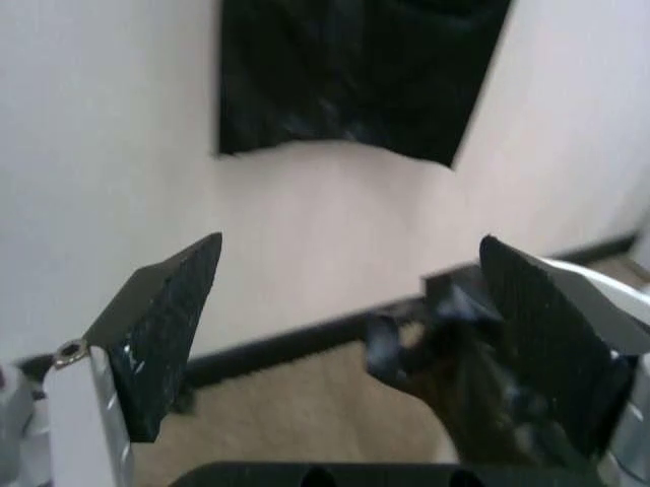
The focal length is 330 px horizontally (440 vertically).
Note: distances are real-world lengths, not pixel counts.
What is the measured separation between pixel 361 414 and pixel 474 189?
34.3 centimetres

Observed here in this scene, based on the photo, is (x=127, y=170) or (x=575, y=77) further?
(x=575, y=77)

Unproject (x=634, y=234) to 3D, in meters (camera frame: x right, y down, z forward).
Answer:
(0.843, -0.023, 0.890)

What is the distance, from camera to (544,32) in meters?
0.477

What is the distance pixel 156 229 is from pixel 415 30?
33.4cm

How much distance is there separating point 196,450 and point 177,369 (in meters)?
0.419

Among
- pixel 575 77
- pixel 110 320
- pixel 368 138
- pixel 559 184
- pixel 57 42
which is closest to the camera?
pixel 110 320

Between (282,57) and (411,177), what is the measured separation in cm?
26.9

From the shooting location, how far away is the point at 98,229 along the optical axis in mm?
352

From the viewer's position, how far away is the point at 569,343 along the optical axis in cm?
8.4

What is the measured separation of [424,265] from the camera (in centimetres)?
60.6

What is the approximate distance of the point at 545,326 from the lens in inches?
3.62

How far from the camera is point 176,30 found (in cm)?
30.3

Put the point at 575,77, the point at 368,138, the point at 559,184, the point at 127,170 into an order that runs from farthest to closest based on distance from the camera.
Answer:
1. the point at 559,184
2. the point at 575,77
3. the point at 368,138
4. the point at 127,170

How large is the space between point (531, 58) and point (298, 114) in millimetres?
380

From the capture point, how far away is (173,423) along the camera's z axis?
1.536ft

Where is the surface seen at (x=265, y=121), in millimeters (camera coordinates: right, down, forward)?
(-55, -90, 316)

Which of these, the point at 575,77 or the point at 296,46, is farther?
the point at 575,77

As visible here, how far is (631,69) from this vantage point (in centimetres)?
58.7

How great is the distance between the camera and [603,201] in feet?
2.487

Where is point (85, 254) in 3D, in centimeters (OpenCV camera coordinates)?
(-26.1, 0.6, 35.8)

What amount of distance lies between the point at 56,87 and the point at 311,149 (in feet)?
0.834
